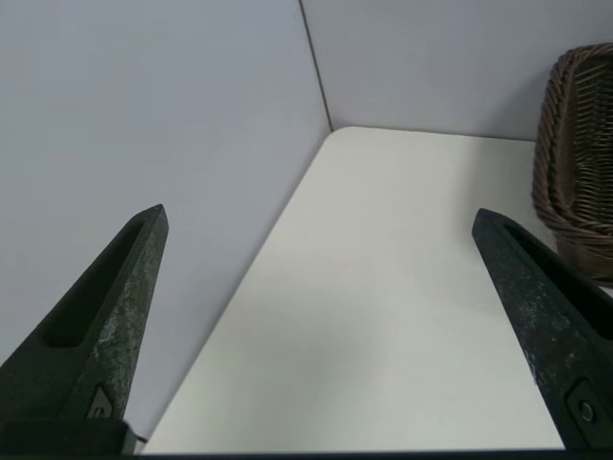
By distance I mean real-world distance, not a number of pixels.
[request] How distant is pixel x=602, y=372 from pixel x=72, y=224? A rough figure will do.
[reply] They're about 26 cm apart.
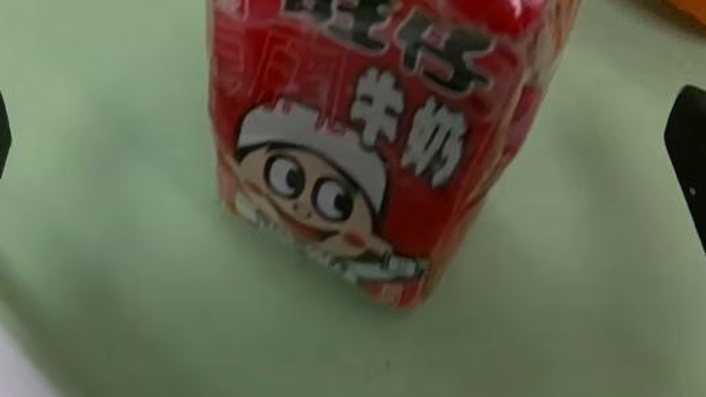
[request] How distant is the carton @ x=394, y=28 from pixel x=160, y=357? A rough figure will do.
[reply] They're about 9 cm apart.
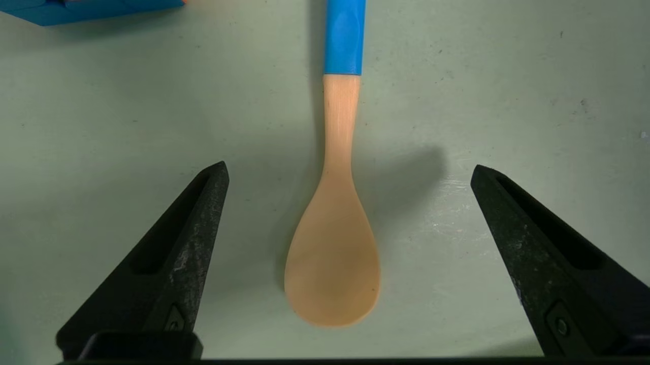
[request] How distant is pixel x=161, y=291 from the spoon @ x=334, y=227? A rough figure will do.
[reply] They're about 8 cm apart.
